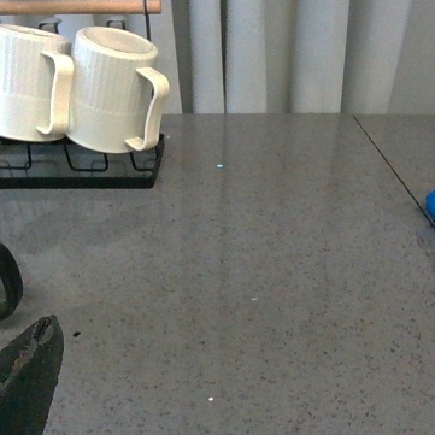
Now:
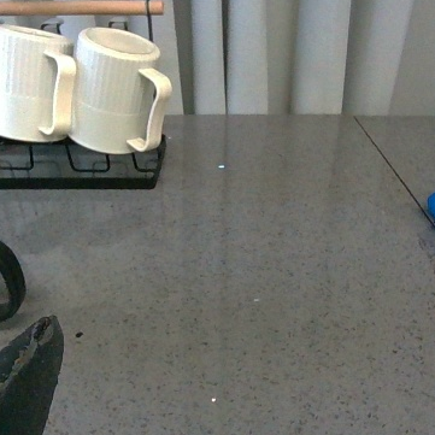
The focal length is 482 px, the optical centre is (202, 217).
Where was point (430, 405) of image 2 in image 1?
[428, 404]
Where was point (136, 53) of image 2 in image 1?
[134, 52]
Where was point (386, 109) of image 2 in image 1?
[384, 107]
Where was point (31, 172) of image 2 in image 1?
[30, 172]
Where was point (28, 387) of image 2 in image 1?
on the gripper
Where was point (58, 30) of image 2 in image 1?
[56, 30]
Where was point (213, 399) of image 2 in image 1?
[211, 398]
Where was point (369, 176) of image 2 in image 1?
[367, 175]
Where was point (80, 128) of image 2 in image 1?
[78, 127]
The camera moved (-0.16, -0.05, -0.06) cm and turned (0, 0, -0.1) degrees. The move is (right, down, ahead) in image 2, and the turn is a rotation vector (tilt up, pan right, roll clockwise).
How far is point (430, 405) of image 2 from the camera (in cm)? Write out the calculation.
In image 1: (428, 404)
Lens distortion: small
Corrected for the turn = (428, 404) rotated by (0, 0, 0.1) degrees = (428, 404)
Parallax in x = 428 - 430 = -2 px, too small to triangulate
Depth by eye ~ 26.9 cm
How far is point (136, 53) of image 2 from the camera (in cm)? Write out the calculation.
In image 1: (134, 52)
Lens distortion: small
Corrected for the turn = (134, 52) rotated by (0, 0, 0.1) degrees = (134, 52)
Parallax in x = 134 - 136 = -2 px, too small to triangulate
Depth by eye ~ 42.6 cm
